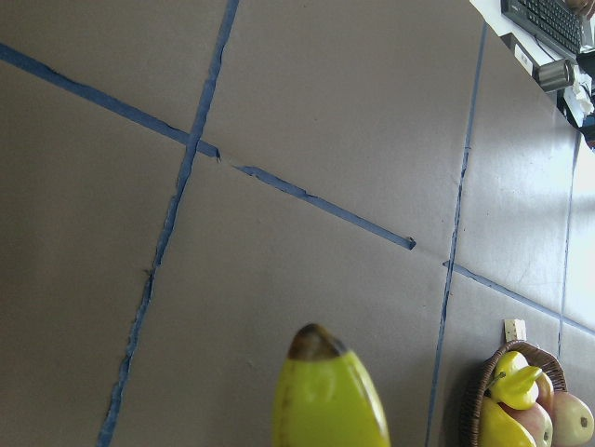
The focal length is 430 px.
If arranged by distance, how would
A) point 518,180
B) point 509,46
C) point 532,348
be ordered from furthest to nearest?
1. point 509,46
2. point 518,180
3. point 532,348

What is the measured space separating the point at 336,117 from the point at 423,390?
34.6 centimetres

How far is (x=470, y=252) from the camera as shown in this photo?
2.037 ft

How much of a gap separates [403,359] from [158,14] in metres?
0.437

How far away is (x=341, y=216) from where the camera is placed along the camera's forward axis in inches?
17.98

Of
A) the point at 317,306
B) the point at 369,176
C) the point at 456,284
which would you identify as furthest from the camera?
the point at 456,284

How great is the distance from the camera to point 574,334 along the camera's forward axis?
0.864 meters

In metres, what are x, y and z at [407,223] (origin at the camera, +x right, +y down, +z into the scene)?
(0.134, -0.004, 0.529)

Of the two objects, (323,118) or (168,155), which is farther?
(323,118)

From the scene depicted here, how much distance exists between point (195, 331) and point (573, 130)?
920 millimetres

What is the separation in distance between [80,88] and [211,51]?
115 millimetres

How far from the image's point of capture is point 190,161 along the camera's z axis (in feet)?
1.144

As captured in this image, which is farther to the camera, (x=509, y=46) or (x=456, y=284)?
(x=509, y=46)

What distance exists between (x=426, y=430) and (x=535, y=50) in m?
0.905

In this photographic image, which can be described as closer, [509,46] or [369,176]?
[369,176]

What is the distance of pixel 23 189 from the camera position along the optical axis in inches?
10.82

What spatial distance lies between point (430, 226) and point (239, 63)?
320mm

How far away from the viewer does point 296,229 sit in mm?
417

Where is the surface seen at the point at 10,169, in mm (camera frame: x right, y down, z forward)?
(-180, -35, 270)

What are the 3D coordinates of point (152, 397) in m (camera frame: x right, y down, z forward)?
(-0.108, 0.127, 0.321)

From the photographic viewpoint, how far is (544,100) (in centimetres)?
82.1

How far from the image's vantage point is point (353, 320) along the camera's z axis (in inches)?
18.20

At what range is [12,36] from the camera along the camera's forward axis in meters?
0.274
